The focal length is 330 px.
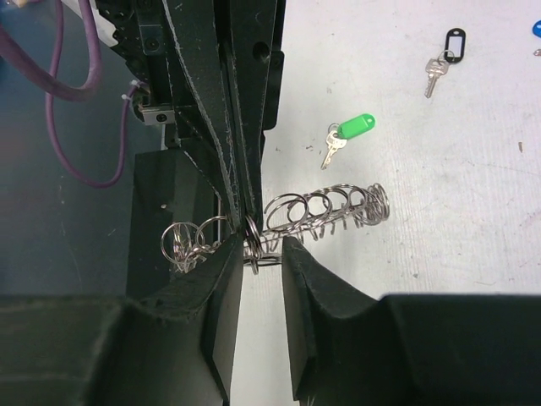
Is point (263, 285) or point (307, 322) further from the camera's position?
point (263, 285)

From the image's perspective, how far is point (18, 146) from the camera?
0.592 metres

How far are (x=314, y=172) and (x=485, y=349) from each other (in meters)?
0.405

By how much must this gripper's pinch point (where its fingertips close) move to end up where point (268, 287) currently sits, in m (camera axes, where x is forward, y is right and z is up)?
(0.266, 0.002, -0.088)

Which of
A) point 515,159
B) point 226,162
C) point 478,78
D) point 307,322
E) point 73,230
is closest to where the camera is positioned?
point 307,322

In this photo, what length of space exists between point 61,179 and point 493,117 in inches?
24.88

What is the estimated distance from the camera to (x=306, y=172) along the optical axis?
433mm

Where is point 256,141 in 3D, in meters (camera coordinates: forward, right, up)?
(0.147, -0.005, 0.027)

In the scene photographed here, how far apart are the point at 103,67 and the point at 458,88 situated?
55.4cm

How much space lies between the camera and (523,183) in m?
0.360

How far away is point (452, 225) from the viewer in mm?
371

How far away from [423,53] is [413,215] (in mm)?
210

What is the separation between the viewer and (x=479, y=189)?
371 millimetres

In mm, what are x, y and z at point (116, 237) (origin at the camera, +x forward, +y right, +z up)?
(493, -227, -53)

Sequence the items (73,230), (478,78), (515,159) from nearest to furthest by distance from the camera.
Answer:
(515,159) < (478,78) < (73,230)

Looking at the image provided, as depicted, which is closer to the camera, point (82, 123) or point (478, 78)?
point (478, 78)

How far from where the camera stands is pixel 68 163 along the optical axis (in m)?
0.543

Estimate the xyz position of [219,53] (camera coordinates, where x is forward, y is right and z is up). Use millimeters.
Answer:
(144, -22, 64)

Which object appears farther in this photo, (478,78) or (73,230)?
(73,230)

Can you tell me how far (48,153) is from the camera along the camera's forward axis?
0.569m

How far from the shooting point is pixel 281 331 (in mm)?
399

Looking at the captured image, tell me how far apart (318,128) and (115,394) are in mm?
430

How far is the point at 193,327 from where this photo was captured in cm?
5.7

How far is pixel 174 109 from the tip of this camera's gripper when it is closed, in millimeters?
87

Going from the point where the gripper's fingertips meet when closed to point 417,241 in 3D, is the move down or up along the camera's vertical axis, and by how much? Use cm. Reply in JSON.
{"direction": "down", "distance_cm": 2.6}

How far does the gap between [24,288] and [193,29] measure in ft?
1.855

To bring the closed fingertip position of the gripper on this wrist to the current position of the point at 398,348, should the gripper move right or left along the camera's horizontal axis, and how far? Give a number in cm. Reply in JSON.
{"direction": "right", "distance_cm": 1.6}
